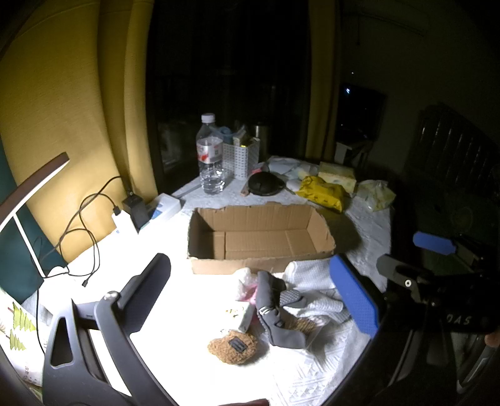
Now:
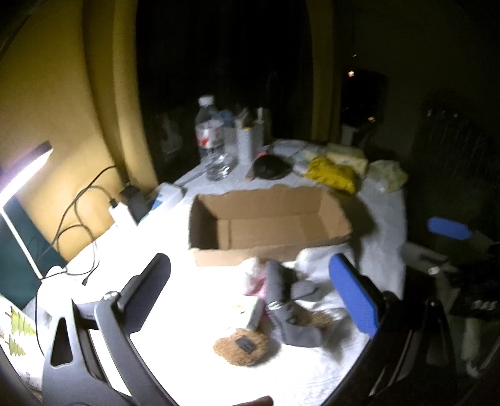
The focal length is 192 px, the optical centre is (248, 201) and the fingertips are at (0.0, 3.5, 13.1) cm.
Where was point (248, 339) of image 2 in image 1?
[239, 339]
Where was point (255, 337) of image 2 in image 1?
[246, 338]
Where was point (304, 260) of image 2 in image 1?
[292, 272]
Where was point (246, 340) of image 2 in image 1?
[238, 341]
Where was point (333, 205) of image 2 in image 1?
[321, 221]
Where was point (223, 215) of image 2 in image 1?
[219, 227]
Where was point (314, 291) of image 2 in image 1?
[300, 299]
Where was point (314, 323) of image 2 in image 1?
[299, 328]
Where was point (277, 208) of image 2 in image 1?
[269, 223]
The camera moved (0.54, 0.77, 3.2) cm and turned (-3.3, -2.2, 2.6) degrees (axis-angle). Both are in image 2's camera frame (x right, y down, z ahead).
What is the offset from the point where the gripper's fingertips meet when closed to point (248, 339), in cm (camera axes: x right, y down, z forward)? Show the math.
Same point in image 1: (239, 339)
Lens distortion: too large to triangulate
Depth by eye ≈ 19.6 cm
Right of the camera ≈ 0.0 cm
Down from the camera ≈ 17.4 cm
From the fingertips = (right, down, depth) - fingertips = (0.0, 17.4, 19.6) - (0.0, 3.5, 13.1) = (0.0, 13.9, 6.5) cm
Between the fingers? no
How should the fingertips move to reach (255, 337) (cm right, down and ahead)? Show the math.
Same point in image 1: (246, 338)
Lens distortion: too large to triangulate
Depth by eye ≈ 19.9 cm
Right of the camera ≈ 0.9 cm
Down from the camera ≈ 17.3 cm
From the fingertips = (right, down, depth) - fingertips = (0.9, 17.3, 19.9) - (0.0, 3.5, 13.1) = (0.9, 13.8, 6.8) cm
Between the fingers? no
